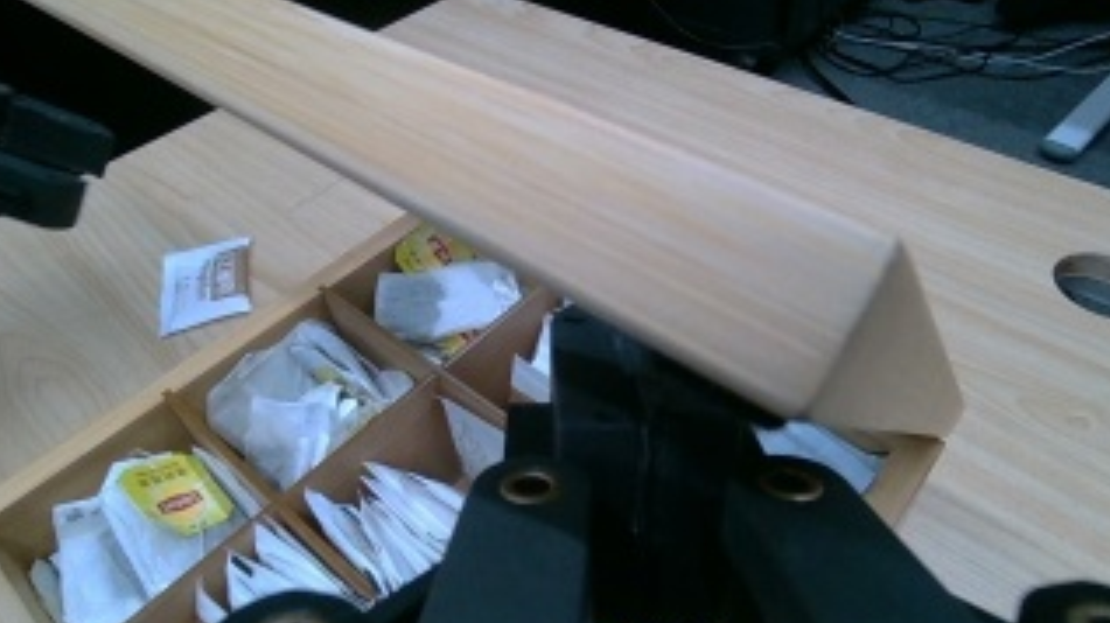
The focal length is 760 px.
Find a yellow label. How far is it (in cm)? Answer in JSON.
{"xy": [176, 495], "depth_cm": 25.5}
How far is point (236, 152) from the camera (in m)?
0.52
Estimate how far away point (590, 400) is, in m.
0.08
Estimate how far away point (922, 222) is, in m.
0.42
